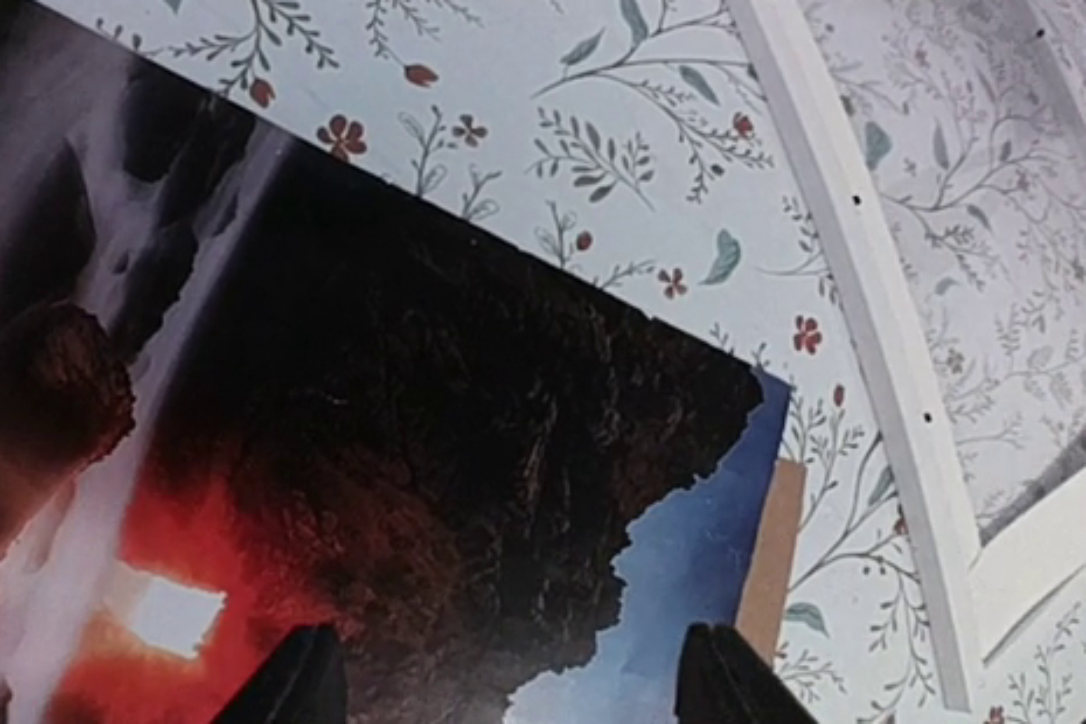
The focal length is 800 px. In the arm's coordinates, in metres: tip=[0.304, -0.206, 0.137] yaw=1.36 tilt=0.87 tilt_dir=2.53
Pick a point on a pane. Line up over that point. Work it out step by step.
Pane: pixel (1014, 248)
Spot straight below the gripper: (320, 584)
Gap right in the picture ~ 0.376 m
Gap up in the picture ~ 0.154 m
Picture right, in the arm's axes = (cos(yaw), sin(yaw)) = (cos(1.36), sin(1.36)) = (0.209, 0.978)
Picture up, in the arm's axes = (-sin(yaw), cos(yaw)) = (-0.978, 0.209)
Move = gap right * picture right + gap up * picture up = 0.376 * (0.209, 0.978) + 0.154 * (-0.978, 0.209) = (-0.072, 0.400) m
Goal = tip + move = (0.304, -0.206) + (-0.072, 0.400) = (0.232, 0.194) m
Distance to move = sqrt((-0.072)**2 + 0.400**2) = 0.406 m
Already lined up (within 0.02 m)? 0.406 >= 0.02, so no
